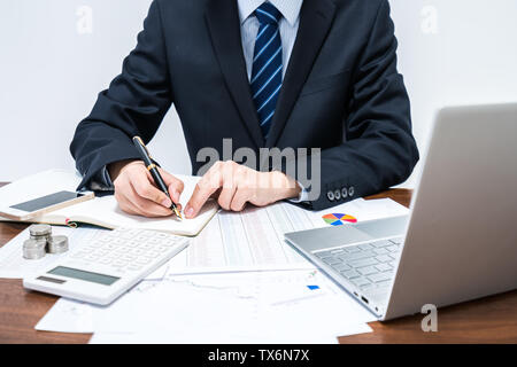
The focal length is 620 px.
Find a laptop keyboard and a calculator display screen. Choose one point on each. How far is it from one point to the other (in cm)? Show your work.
Laptop keyboard: at (365, 263), depth ≈ 68.8 cm
Calculator display screen: at (84, 275), depth ≈ 66.6 cm
Gap across the image ≈ 30.5 cm
Depth gap = 68.8 − 66.6 = 2.2 cm
Total distance = √(gap across the image² + depth gap²) = √(30.5² + 2.2²) = 30.6 cm
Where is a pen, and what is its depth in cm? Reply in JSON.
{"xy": [154, 171], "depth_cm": 87.6}
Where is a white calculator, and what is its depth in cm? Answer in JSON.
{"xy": [107, 265], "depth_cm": 68.7}
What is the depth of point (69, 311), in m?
0.625
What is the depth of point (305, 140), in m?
1.204
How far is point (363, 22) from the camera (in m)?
1.168
